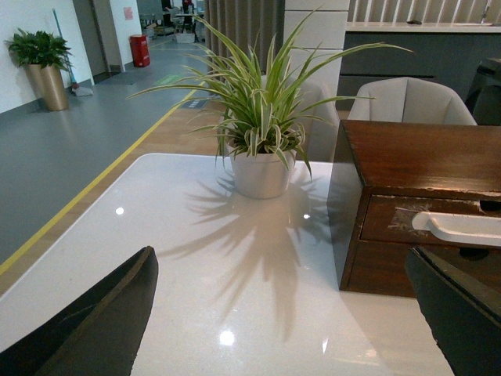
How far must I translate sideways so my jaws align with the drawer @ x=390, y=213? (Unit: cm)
18.1 right

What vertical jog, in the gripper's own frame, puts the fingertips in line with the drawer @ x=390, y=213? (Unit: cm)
16.6 down

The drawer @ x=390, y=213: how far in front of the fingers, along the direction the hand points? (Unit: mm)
272

